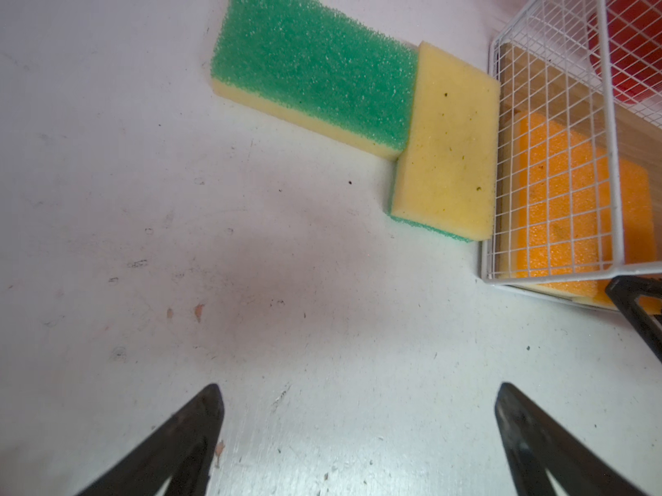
[request] Please compute the straight-line distance between the spot at (320, 79) and the green-faced sponge at (315, 72). In centimetres, please.
[reply] 0.4
[request] Distance of the yellow-side-up sponge at (448, 141) relative to the spot at (272, 304)? In centimetres, please.
[reply] 14.6
[request] what is distance of the yellow-side-up sponge at (448, 141) to the camera
In centimetres, please.
[reply] 17.6
[request] Depth to the green-faced sponge at (315, 72), please. In centimetres, please.
[reply] 16.0
[request] From the camera, how far is the spot at (89, 265)? In centimetres, please.
[reply] 14.0
[request] The spot at (272, 304) is how far from the camera? In centimetres, please.
[reply] 15.6
[request] Tell me how far into the scene the spot at (453, 221) sits, measured from the camera. In centimetres, please.
[reply] 16.9
[request] I'm checking: the spot at (325, 296) further than 40 cm from the camera?
[reply] no
